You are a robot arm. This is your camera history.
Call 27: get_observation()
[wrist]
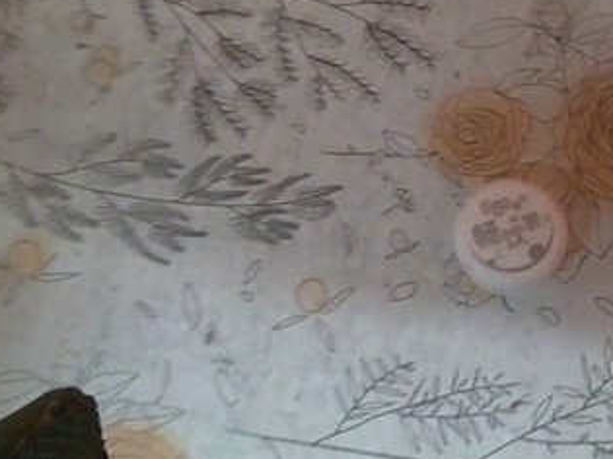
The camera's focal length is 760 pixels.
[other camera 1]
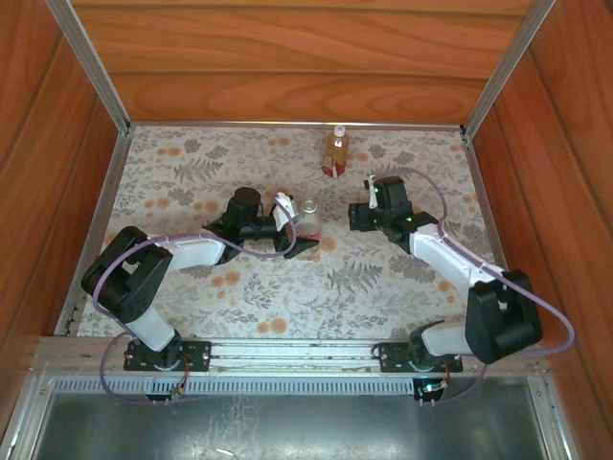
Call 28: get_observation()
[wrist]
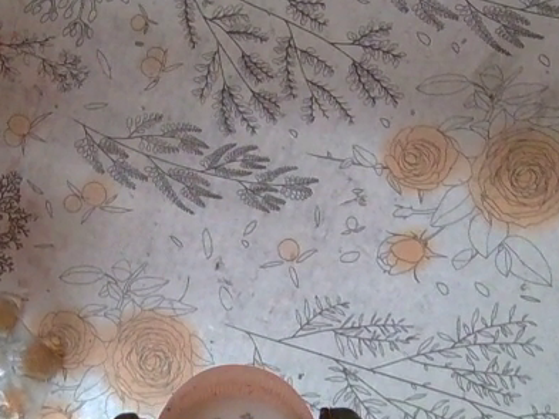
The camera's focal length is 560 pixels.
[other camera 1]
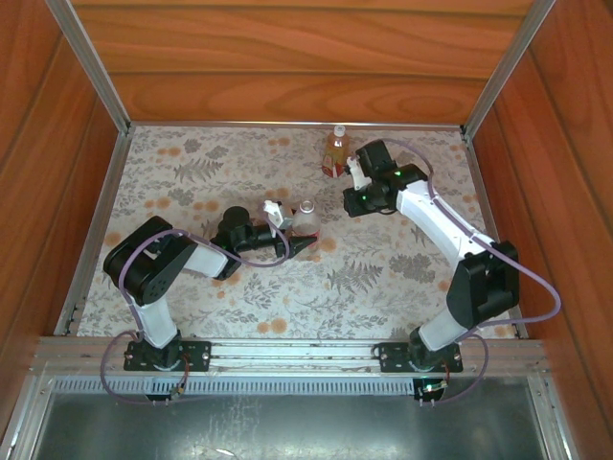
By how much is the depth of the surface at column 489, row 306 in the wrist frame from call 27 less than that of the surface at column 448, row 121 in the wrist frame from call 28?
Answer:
0.034m
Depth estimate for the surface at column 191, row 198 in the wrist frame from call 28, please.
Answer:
0.238m
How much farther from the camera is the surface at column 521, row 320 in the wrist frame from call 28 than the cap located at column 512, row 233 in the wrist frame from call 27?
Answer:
0.040m
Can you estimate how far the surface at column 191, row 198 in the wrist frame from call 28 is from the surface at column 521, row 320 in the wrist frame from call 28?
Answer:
0.144m
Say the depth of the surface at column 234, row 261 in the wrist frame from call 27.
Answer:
0.221m
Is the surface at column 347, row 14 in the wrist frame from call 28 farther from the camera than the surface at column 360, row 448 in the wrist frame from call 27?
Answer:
yes
